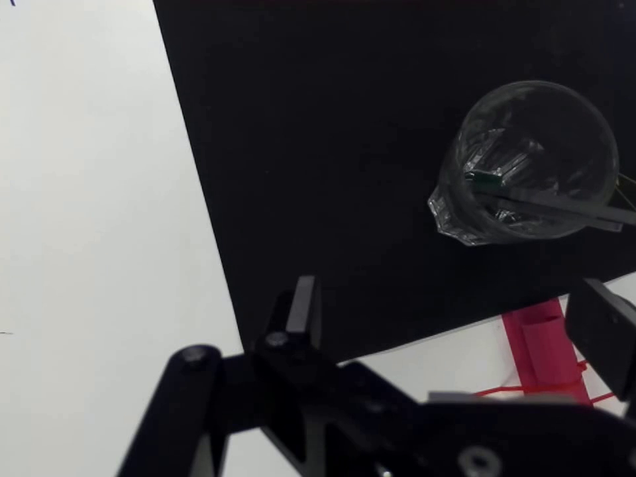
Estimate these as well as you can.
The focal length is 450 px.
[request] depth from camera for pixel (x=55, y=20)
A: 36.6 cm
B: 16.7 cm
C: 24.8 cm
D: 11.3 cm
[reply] A
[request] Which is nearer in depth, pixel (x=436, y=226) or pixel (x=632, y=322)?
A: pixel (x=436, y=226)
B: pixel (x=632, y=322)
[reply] B
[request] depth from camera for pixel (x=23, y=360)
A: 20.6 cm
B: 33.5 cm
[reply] B
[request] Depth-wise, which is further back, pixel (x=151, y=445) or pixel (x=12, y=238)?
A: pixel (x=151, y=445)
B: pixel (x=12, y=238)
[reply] B
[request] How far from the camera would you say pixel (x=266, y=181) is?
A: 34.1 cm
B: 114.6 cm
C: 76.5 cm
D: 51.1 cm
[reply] A
